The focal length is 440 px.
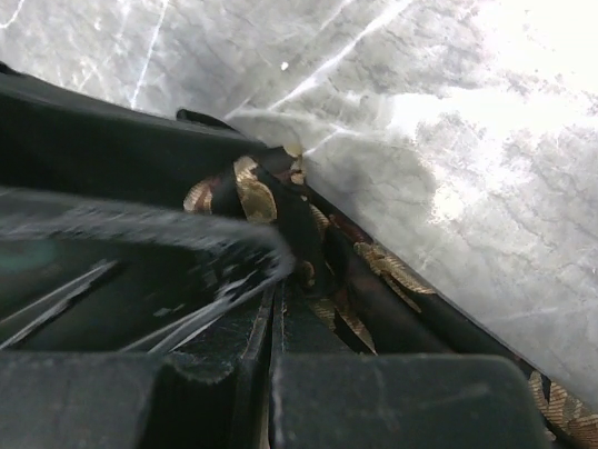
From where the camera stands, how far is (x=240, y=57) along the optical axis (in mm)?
158

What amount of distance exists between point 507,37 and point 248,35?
8.6 centimetres

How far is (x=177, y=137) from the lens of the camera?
0.125 m

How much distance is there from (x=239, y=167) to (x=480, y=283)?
0.074m

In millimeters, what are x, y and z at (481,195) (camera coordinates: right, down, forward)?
(49, -8, 118)

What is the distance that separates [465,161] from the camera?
119 mm

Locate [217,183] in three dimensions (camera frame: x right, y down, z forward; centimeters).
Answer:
(-2.3, -1.1, 12.1)

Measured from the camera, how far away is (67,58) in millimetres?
226

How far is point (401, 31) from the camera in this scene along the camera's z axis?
122 millimetres

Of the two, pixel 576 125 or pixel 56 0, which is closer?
pixel 576 125

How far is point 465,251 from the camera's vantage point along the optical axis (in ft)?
0.402

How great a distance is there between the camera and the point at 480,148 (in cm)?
11.6

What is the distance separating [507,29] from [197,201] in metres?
0.091

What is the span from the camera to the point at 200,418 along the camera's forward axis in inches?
1.87

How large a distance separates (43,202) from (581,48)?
12.0cm

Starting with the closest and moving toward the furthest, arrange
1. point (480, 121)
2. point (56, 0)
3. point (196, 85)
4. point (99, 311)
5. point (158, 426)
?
point (158, 426)
point (99, 311)
point (480, 121)
point (196, 85)
point (56, 0)

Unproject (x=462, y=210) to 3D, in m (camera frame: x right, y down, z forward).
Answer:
(0.045, -0.004, 0.121)

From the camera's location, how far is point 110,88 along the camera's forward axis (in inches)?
8.19

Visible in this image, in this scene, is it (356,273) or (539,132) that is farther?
(356,273)

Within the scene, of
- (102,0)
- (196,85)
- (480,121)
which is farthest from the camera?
(102,0)

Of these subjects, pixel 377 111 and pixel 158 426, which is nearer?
pixel 158 426

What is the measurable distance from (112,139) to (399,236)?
0.088 m

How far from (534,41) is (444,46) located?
0.022 m
